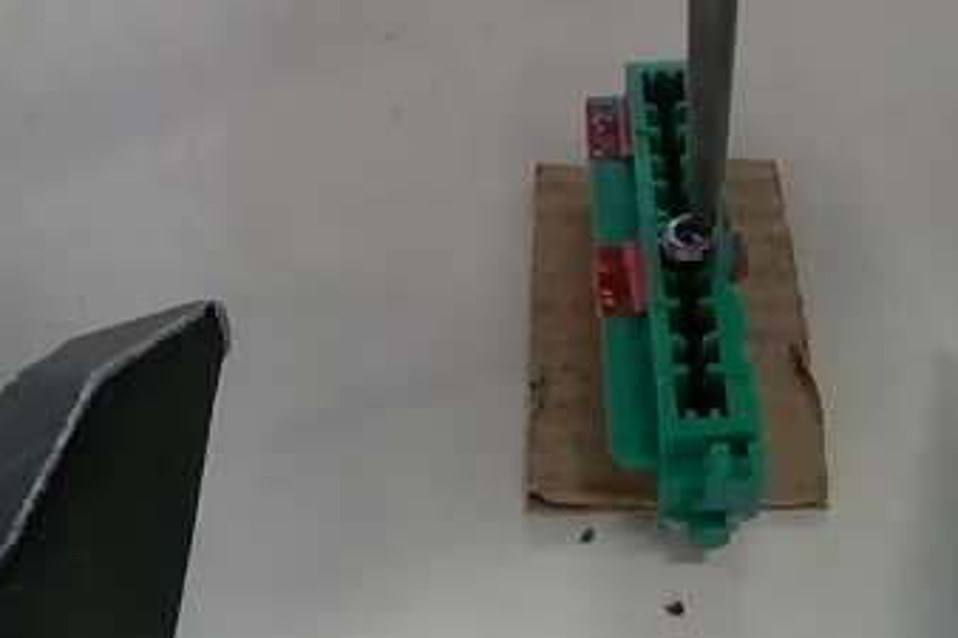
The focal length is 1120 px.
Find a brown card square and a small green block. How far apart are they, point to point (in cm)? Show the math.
Brown card square: at (573, 472), depth ≈ 9.9 cm
Small green block: at (681, 401), depth ≈ 9.0 cm
Offset in the image plane ≈ 1.1 cm
Depth offset = 9.9 - 9.0 = 0.9 cm
Straight-line distance = √(offset in the image plane² + depth offset²) = √(1.1² + 0.9²) = 1.4 cm
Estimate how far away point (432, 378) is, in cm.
10.9
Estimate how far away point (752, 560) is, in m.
0.096
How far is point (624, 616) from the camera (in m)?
0.095
